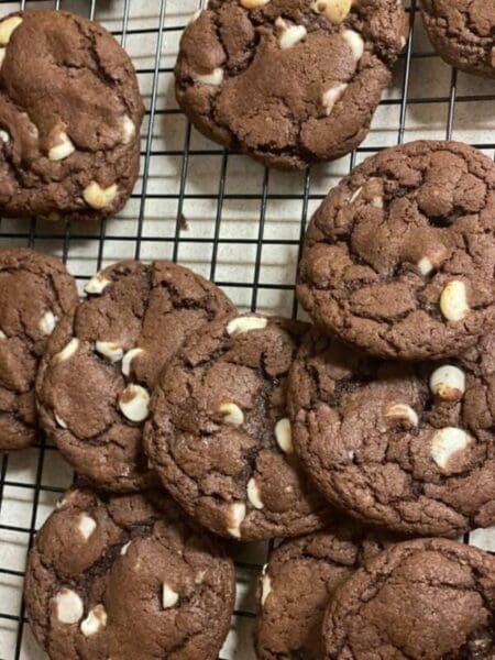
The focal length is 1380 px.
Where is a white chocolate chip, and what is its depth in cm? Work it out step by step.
Location: (454, 301)
Endpoints: (453, 321), (454, 279)
Apparent size = √((454 − 453)² + (321 − 279)²) = 42 px
Real size ≈ 1.3 cm
Depth = focal length × real size ÷ apparent size = 1380 × 1.3 ÷ 42 = 42.7 cm
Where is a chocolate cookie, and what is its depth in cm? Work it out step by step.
Location: (118, 364)
Endpoints: (74, 465), (164, 263)
Apparent size = √((164 − 74)² + (465 − 263)²) = 221 px
Real size ≈ 8.0 cm
Depth = focal length × real size ÷ apparent size = 1380 × 8.0 ÷ 221 = 50.0 cm
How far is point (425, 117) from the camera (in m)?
0.498
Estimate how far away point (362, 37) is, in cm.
48.3
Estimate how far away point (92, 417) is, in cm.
49.4
